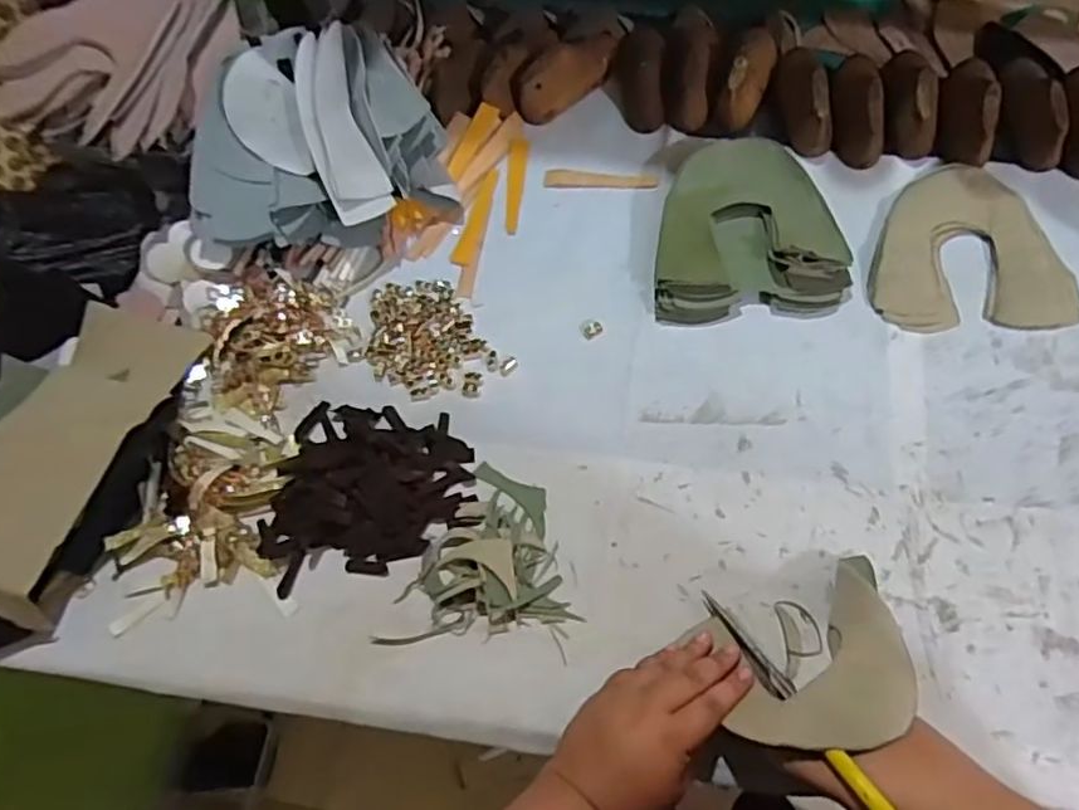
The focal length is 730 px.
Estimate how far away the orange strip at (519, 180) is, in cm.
73.7
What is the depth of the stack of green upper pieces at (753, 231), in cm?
67.5
